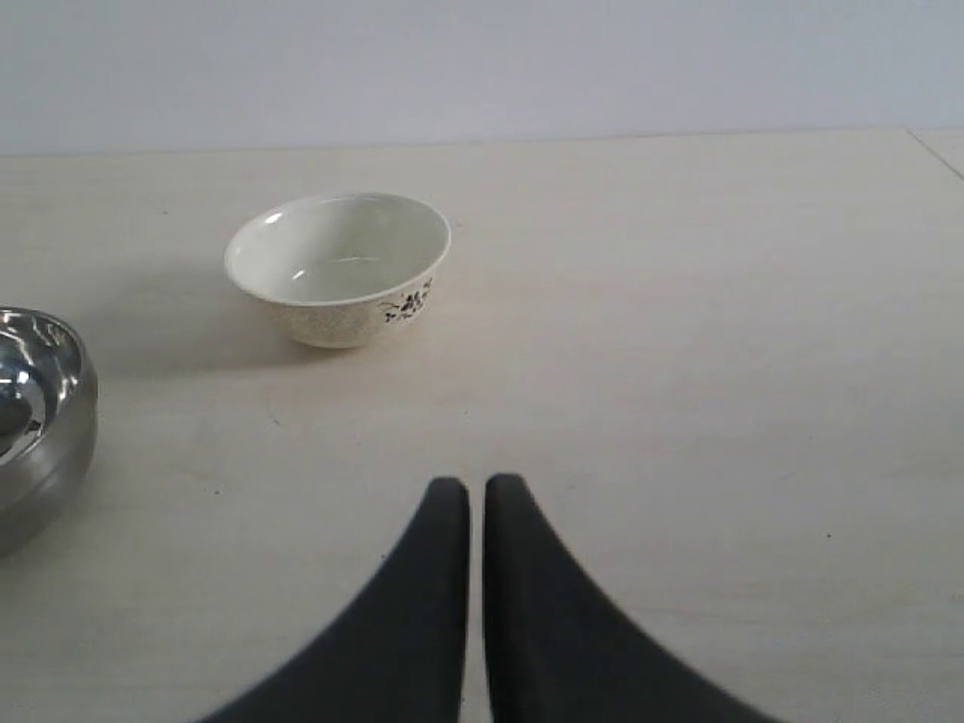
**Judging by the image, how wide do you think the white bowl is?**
about 4.3 inches

